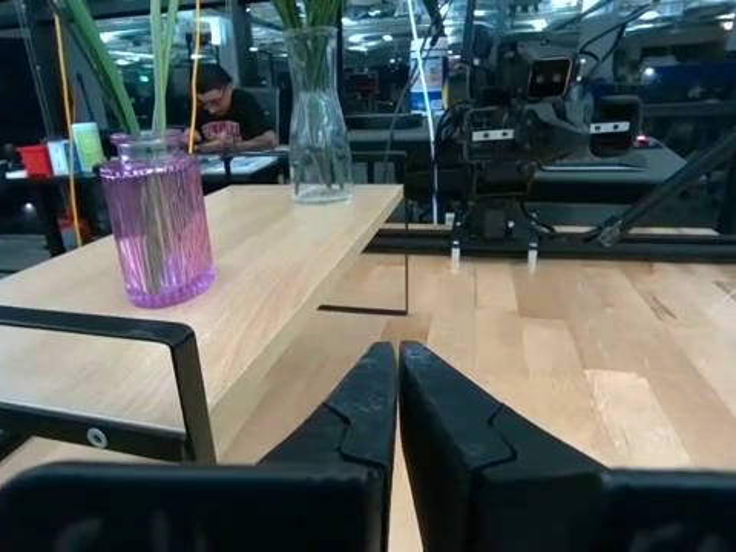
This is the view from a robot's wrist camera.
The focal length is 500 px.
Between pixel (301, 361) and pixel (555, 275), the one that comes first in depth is pixel (301, 361).
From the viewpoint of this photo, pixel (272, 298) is 0.248m away.
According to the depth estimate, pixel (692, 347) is 0.484m from the camera.
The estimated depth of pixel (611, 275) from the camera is 0.664m.
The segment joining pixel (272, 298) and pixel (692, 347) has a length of 0.429m.
